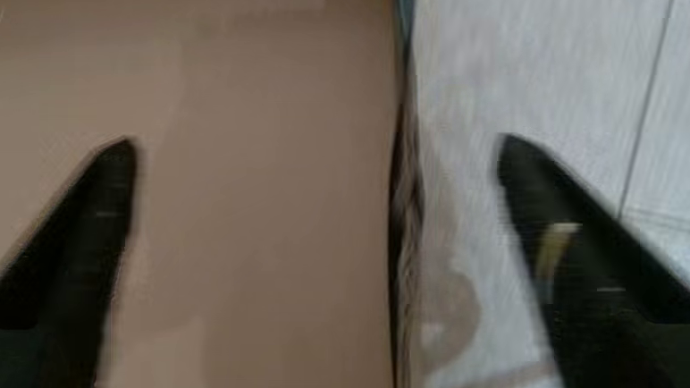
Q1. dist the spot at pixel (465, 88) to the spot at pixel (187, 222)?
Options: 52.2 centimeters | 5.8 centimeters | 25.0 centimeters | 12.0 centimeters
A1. 12.0 centimeters

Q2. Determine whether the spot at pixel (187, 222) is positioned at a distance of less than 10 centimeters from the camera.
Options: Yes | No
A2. No

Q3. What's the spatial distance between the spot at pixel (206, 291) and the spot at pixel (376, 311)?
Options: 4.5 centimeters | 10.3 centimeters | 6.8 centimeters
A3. 6.8 centimeters

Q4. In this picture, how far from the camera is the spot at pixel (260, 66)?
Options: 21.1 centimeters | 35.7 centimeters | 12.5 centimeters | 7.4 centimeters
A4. 21.1 centimeters

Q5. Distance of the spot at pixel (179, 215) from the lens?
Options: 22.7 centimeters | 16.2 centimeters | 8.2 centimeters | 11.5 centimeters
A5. 22.7 centimeters

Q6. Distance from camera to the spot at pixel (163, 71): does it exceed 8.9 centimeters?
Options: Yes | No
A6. Yes

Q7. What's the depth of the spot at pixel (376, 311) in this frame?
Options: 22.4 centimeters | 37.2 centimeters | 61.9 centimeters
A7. 22.4 centimeters

